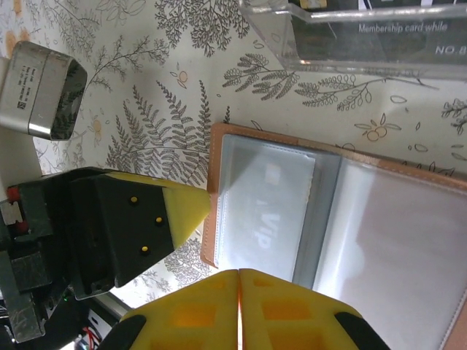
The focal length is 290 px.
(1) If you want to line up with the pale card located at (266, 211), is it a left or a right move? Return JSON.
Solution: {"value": "right"}
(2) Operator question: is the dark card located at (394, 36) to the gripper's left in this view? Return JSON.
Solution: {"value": false}
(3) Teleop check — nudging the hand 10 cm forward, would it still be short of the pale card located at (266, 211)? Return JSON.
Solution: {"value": false}
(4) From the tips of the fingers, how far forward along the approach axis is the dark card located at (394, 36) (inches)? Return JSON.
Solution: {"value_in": 1.9}
